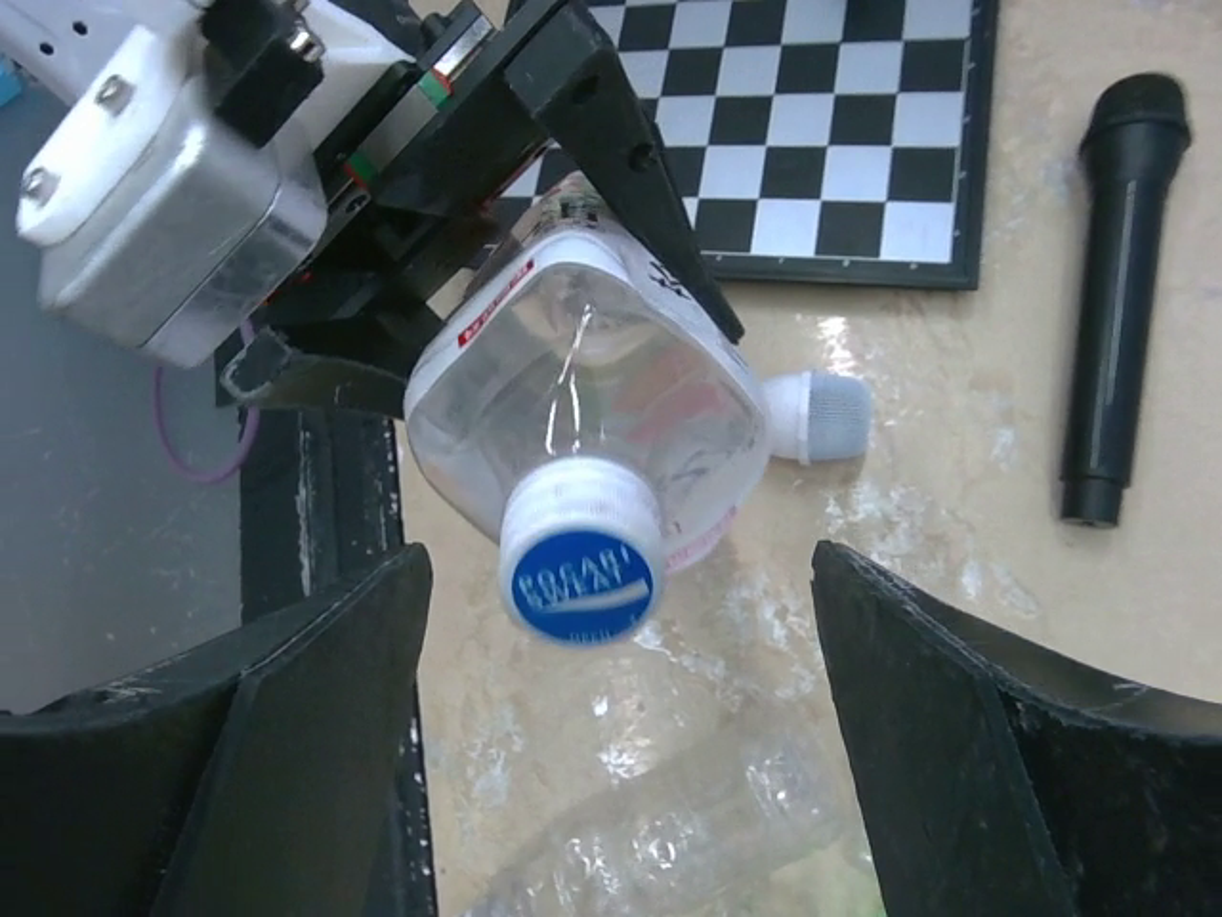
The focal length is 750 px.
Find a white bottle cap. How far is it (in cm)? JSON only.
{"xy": [583, 558], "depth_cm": 12.6}
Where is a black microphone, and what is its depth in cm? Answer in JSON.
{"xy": [1138, 134], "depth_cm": 36.7}
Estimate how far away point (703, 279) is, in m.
0.220
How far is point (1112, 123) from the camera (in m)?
0.374
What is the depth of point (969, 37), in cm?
42.7
